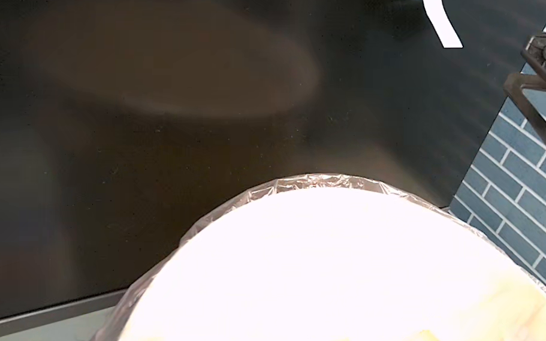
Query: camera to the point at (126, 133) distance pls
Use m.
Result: 0.261 m
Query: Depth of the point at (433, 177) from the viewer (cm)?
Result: 44.2 cm
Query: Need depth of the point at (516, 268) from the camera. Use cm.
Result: 24.8 cm
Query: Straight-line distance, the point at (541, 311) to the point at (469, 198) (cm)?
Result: 58.9 cm
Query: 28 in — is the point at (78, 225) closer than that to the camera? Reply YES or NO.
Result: YES
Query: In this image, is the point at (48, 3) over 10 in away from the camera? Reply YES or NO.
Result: NO
